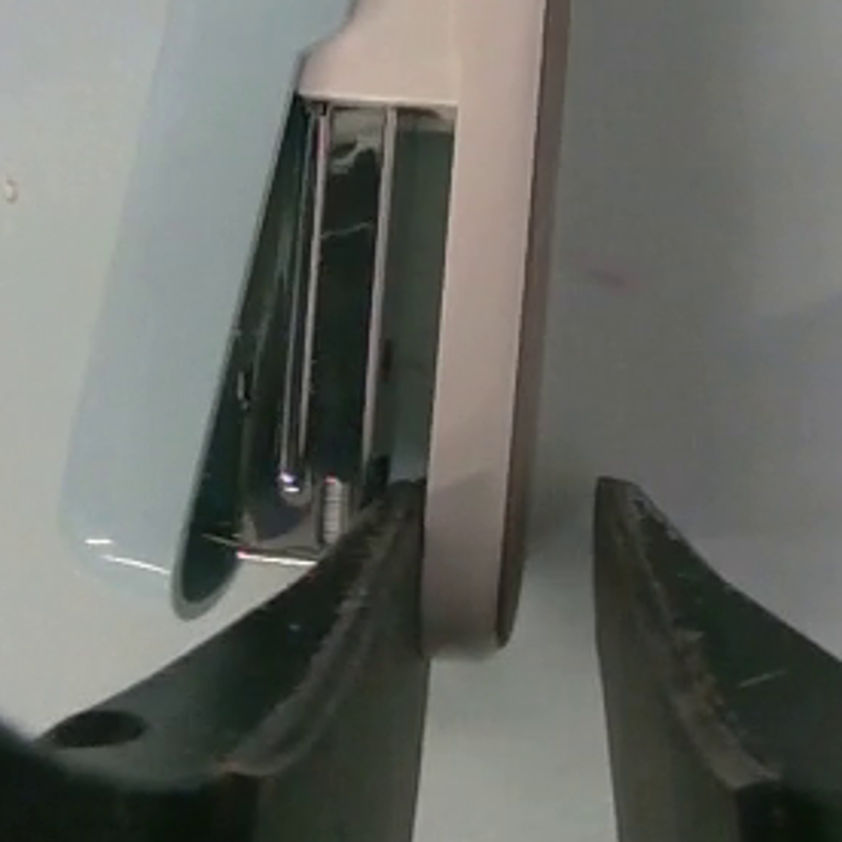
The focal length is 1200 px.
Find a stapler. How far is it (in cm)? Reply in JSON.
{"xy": [327, 285], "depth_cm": 13.3}
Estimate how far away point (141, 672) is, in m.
0.157
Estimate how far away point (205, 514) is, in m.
0.130
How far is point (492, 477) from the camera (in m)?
0.123
